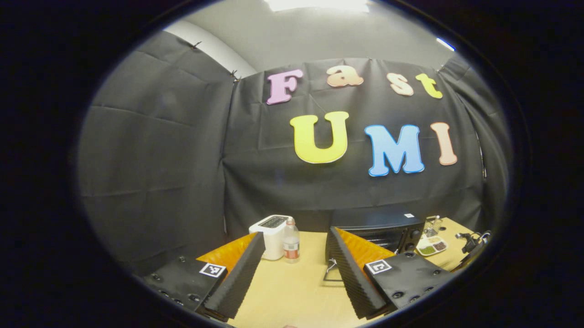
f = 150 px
Quick check: how far is the spot at pixel 386,101 from the spot at pixel 284,199? [metres] Digits only. Answer: 0.97
Give me the range from the camera to the spot at pixel 369,229. [metres] Digits only. Answer: 0.38
How far off is the spot at pixel 284,199 from whoever took this picture? [metres] Digits only. Answer: 0.83
